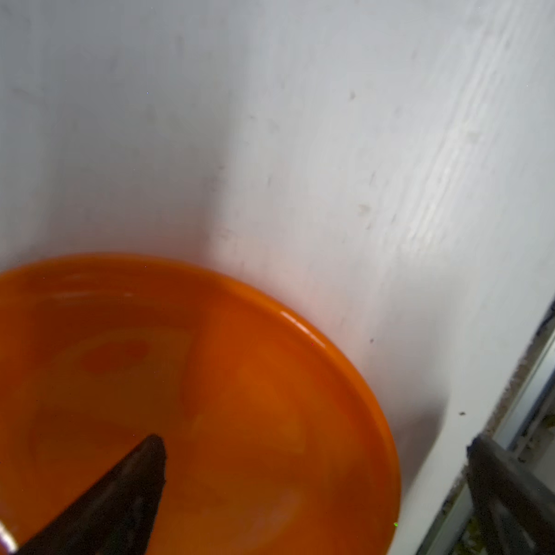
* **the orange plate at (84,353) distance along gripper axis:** 1.2 cm
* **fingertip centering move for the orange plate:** 6.8 cm left and 2.5 cm up
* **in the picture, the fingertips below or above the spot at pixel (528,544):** above
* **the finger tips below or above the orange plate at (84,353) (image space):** below
